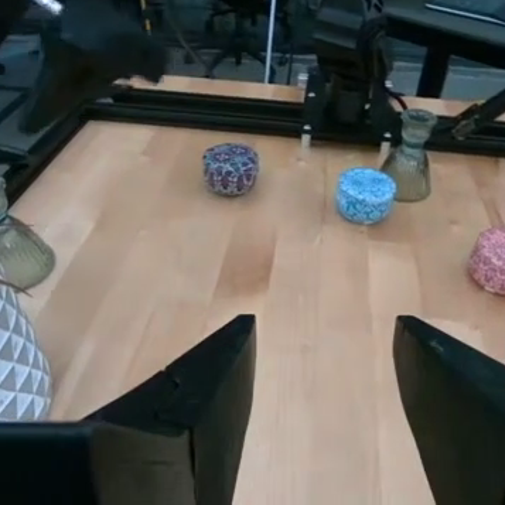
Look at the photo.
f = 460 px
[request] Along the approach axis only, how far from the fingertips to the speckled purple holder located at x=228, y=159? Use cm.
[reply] 42.5 cm from the fingertips.
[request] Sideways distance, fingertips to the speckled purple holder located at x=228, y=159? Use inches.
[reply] Roughly 2.8 in left for the speckled purple holder located at x=228, y=159.
